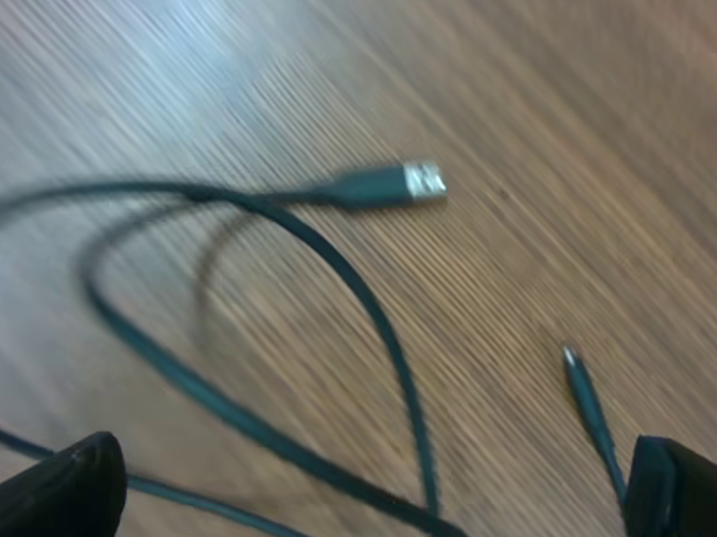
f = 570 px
[request] Straight-line distance, the spot at column 60, row 157 to the spot at column 157, row 141, in inches?
[reply] 1.4in
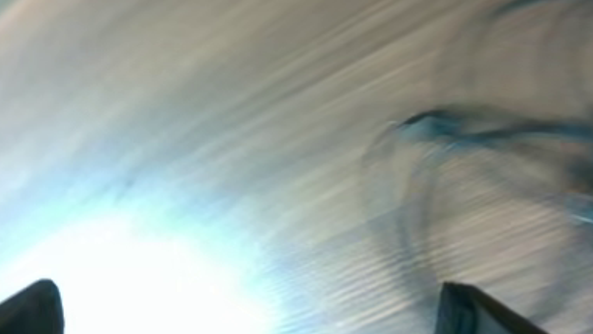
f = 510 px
[request] Straight-line distance, the spot at column 468, row 246 to the spot at column 109, row 308, in inches?
[reply] 9.8in
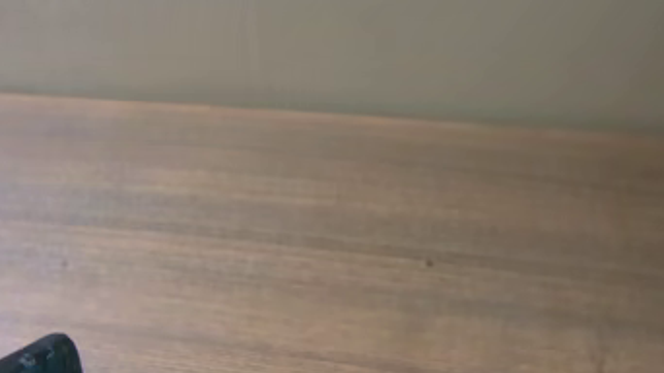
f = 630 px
[request] Straight-line distance, the spot at column 189, row 8 to the spot at column 332, row 65, in inches?
[reply] 6.1in
